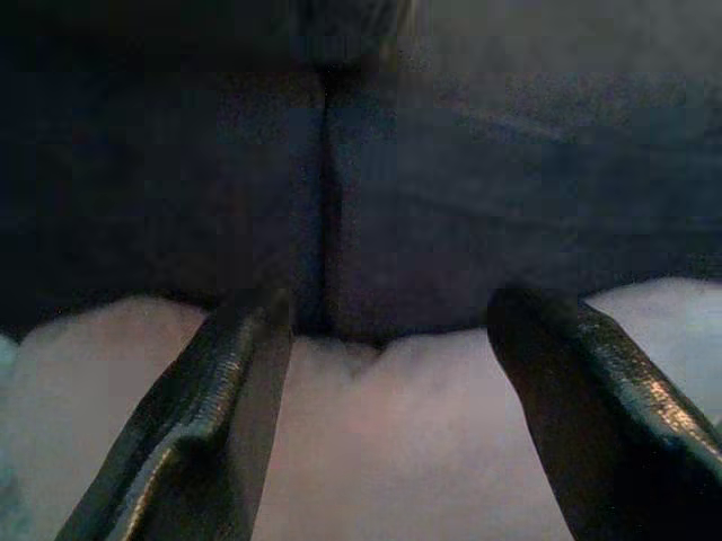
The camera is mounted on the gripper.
**Question:** What distance separates point (69, 224) from the camera? Use centimetres.
**Answer:** 21.5

**Question:** How far apart are point (329, 371) and point (69, 224) in real space, point to point? Use centimetres.
**Answer:** 14.8

**Question:** How far is point (179, 186) from me, looking through this camera? Use centimetres.
**Answer:** 20.4

**Question:** Tell me how far into the scene point (329, 371) sits, measured from the camera. Use centimetres.
**Answer:** 25.1

**Question:** What's the range from the camera to point (451, 319)? Use centimetres.
**Answer:** 27.4

**Question:** depth from camera for point (432, 205)
Use centimetres.
**Answer:** 21.9

